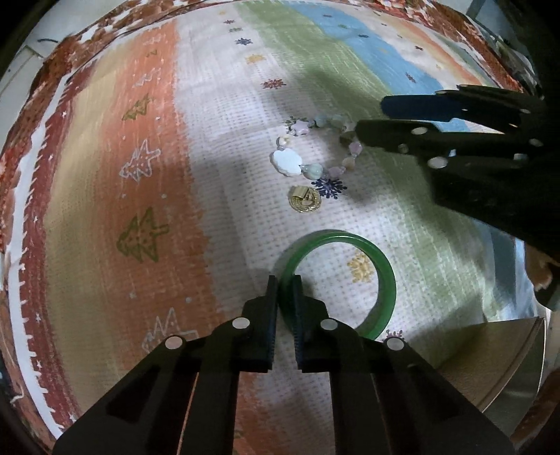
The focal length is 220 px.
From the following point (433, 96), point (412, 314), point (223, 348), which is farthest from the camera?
point (412, 314)

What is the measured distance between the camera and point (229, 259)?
0.123 meters

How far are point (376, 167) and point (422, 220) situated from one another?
5.5 centimetres

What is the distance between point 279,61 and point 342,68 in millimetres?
73

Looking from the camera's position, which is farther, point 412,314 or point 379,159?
point 379,159

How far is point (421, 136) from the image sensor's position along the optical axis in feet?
0.246

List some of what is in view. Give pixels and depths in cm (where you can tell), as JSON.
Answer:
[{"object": "grey panel", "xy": [501, 354]}, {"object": "green bangle", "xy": [387, 280]}, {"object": "small gold ornament", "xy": [305, 201], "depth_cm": 13.8}]

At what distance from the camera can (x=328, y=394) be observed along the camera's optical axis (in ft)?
0.333

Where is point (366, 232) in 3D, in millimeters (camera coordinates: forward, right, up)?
(135, 55, -1)

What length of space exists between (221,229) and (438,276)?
0.527 ft

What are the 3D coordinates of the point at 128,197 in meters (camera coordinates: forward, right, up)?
(0.129, -0.116, 0.025)

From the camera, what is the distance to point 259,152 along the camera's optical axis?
0.480ft

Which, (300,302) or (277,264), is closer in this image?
(300,302)

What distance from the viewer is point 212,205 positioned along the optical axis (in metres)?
0.133

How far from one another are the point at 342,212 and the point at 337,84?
145mm

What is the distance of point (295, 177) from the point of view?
142 mm

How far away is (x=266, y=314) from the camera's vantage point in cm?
8.7

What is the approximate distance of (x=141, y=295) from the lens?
0.111m
